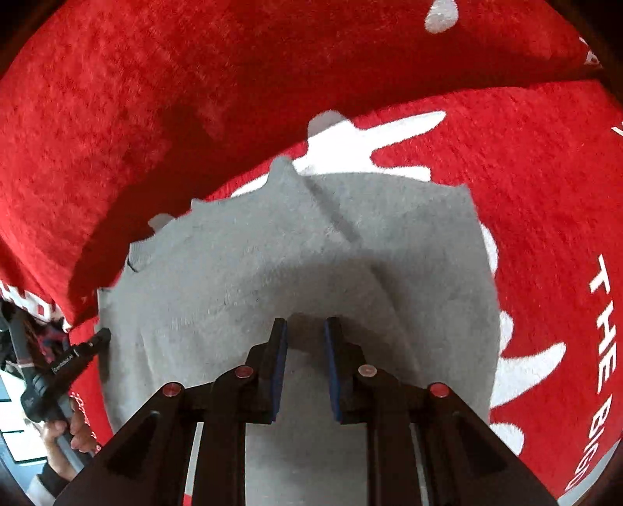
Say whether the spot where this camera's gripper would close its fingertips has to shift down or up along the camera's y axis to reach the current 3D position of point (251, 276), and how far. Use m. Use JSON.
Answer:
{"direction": "up", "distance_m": 0.028}

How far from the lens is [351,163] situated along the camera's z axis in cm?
15.9

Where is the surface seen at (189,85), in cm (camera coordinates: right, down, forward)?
(-6.7, -10.0, 9.3)

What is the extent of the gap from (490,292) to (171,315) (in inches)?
9.10

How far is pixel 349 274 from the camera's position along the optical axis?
132 mm

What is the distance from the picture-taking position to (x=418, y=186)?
13.1 centimetres

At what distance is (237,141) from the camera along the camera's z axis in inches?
6.06

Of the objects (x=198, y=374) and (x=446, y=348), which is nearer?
(x=446, y=348)

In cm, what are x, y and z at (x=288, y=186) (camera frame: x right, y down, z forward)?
(-1.3, -5.2, 15.6)

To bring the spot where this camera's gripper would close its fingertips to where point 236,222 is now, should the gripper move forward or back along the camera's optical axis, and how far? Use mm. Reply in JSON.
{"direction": "forward", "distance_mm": 45}

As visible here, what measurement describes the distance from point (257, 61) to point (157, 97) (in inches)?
2.41

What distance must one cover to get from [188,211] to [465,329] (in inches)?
9.68

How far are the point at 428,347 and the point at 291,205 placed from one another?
12.0cm

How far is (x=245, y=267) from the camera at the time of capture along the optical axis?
0.517ft

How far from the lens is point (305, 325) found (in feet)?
0.433

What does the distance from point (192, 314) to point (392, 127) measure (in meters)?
0.211

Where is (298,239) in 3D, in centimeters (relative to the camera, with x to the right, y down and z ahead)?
(-0.6, -1.5, 14.8)

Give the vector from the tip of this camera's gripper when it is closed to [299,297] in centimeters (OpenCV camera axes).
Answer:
(-0.6, -1.6, 0.9)

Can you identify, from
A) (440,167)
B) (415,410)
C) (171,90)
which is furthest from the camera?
(440,167)

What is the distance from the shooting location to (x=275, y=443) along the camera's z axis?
0.377ft

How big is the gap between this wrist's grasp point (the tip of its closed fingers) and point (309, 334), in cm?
0.4

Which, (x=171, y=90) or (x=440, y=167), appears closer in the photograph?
(x=171, y=90)

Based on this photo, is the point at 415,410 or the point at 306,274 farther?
the point at 306,274

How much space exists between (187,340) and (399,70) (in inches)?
10.09

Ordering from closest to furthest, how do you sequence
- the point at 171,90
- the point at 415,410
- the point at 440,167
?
the point at 415,410 < the point at 171,90 < the point at 440,167

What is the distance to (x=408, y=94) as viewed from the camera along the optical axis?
0.143m

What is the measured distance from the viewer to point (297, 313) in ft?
0.447
